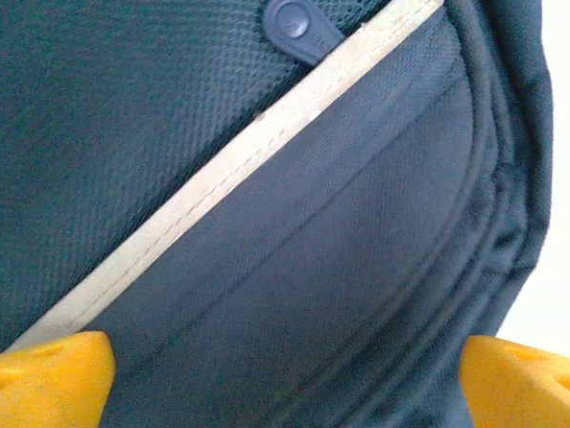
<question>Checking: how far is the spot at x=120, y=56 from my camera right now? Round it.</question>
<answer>Around 9 cm.</answer>
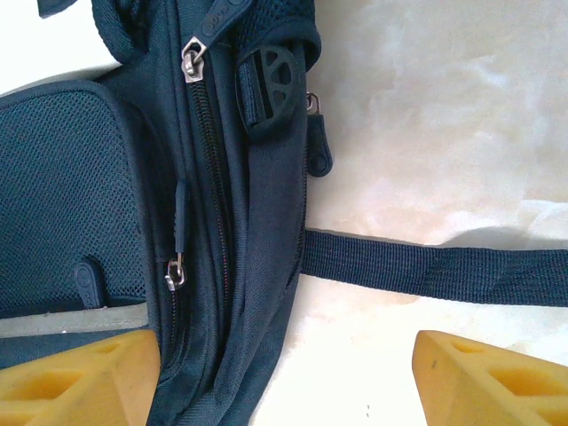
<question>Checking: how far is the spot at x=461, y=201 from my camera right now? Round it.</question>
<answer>Around 16 cm.</answer>
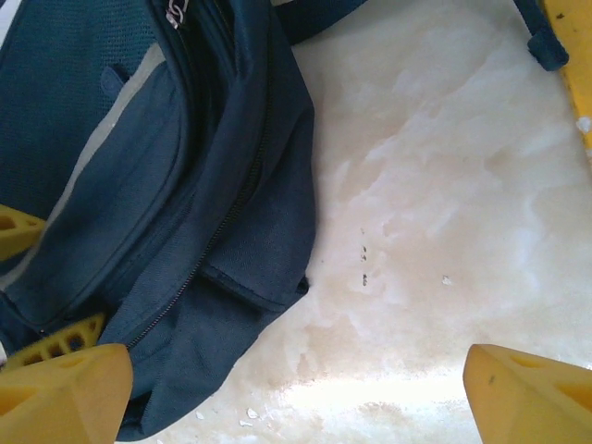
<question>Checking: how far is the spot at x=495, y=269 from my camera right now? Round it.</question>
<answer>Around 16 cm.</answer>
